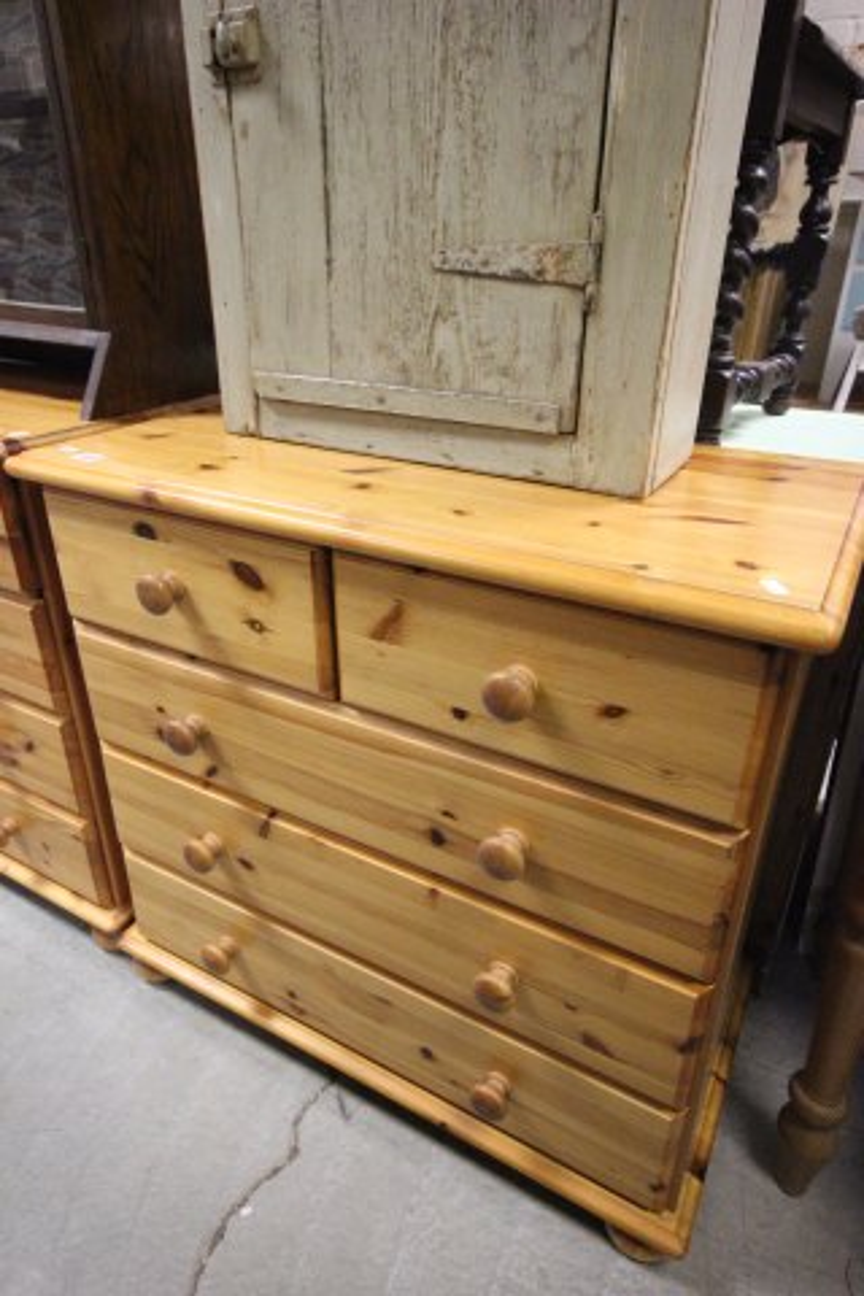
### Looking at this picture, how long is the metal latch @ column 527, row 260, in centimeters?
15.9 cm

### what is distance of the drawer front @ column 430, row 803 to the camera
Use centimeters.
100.7 cm

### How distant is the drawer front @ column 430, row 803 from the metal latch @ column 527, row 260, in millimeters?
548 mm

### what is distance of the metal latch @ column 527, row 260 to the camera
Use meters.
0.943 m

